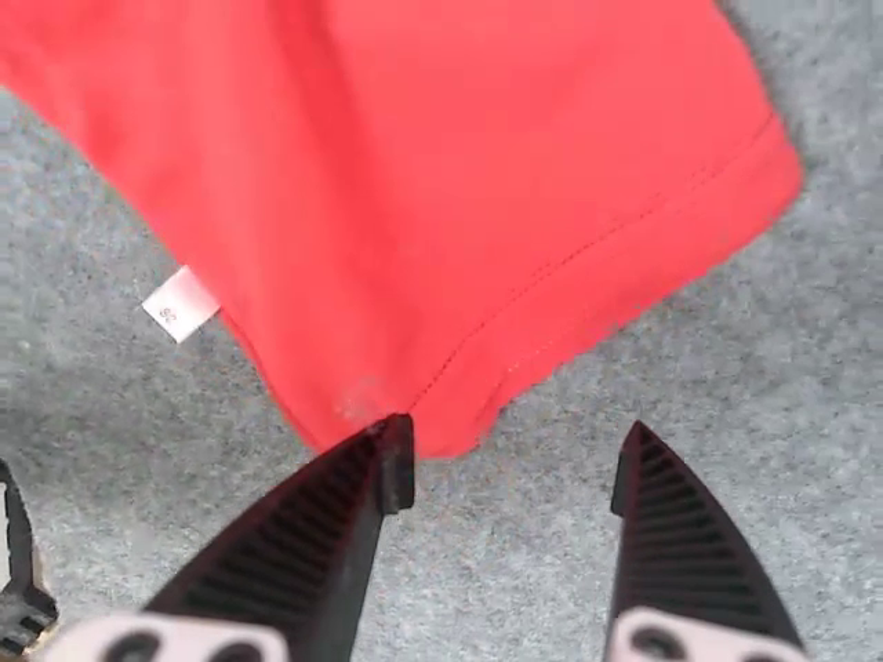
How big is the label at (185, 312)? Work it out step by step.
Real size ≈ 1.6 cm
Edges: (162, 285), (199, 327)
Size in pixels = √((199 − 162)² + (327 − 285)²) = 56 px
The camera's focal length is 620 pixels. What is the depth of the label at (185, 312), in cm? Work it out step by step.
Depth = focal length × real size / size in pixels = 620 × 1.6 / 56 = 17.7 cm
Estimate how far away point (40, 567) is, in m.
0.234
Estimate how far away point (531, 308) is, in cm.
17.9
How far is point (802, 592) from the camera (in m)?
0.240
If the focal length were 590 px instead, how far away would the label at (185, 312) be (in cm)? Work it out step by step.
Depth = focal length × real size / size in pixels = 590 × 1.6 / 56 = 16.9 cm
